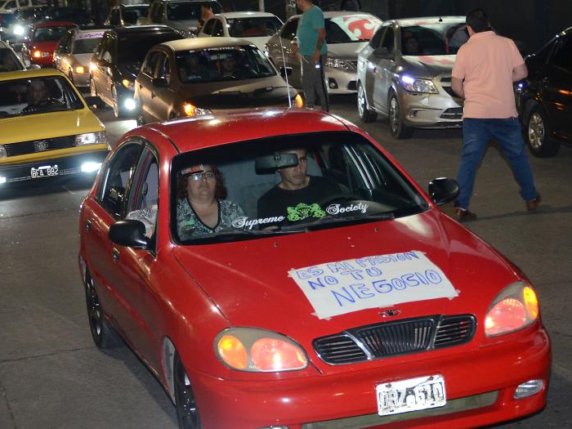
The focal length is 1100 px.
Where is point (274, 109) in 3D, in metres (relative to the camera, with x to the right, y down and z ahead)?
(-0.07, -0.66, 6.96)

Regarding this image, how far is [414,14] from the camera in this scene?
98.4ft

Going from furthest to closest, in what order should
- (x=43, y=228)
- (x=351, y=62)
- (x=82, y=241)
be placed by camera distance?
(x=351, y=62) > (x=43, y=228) > (x=82, y=241)

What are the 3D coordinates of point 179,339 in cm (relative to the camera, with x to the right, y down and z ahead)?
(-49, 57, 505)

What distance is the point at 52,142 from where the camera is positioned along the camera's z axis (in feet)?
44.2

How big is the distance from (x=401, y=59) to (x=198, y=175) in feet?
32.5

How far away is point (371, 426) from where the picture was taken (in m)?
4.74

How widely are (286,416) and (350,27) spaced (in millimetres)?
16496

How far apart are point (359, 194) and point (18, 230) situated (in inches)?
243

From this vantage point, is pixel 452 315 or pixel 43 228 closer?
pixel 452 315

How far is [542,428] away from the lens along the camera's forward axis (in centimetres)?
544

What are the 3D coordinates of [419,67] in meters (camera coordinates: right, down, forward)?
(1.84, -2.03, 15.22)

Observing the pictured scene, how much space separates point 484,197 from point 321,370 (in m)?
7.12

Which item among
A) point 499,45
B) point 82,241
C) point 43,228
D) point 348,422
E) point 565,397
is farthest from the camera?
point 43,228

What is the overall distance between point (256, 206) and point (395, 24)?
10619 millimetres

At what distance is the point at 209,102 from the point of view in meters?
15.0

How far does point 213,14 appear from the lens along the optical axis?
2903 cm

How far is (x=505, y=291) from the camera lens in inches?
201

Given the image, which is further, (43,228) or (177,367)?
(43,228)

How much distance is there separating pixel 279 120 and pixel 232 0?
127ft

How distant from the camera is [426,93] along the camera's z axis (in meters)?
15.0

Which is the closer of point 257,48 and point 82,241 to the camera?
point 82,241

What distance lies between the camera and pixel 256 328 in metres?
4.79
